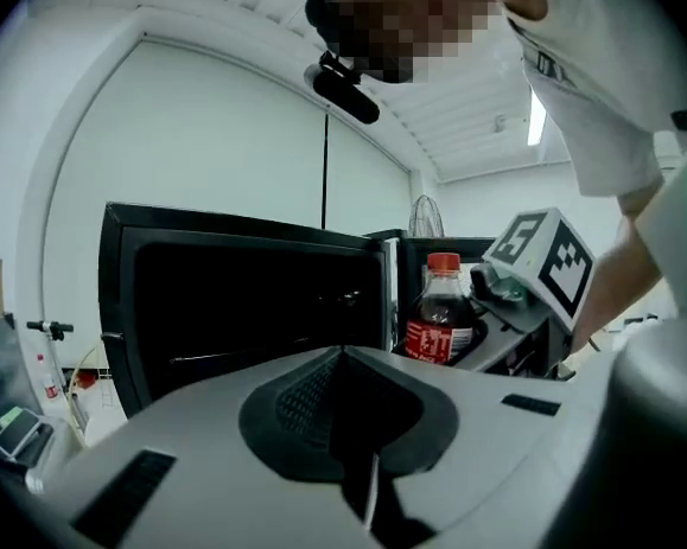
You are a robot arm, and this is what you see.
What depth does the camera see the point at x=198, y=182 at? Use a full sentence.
Seen from the camera, the point at x=198, y=182 lies at a depth of 74cm.
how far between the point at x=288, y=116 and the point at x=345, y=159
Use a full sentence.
Between the point at x=288, y=116 and the point at x=345, y=159, the distance is 64cm.
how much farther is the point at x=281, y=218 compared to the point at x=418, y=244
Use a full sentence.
The depth gap between the point at x=418, y=244 and the farther point at x=281, y=218 is 85cm.
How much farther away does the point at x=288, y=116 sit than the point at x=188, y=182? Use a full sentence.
Behind the point at x=188, y=182, at a greater camera distance, sits the point at x=288, y=116, by 36cm.
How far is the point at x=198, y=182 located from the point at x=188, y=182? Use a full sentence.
The direct distance between the point at x=198, y=182 and the point at x=188, y=182 works out to 6cm.
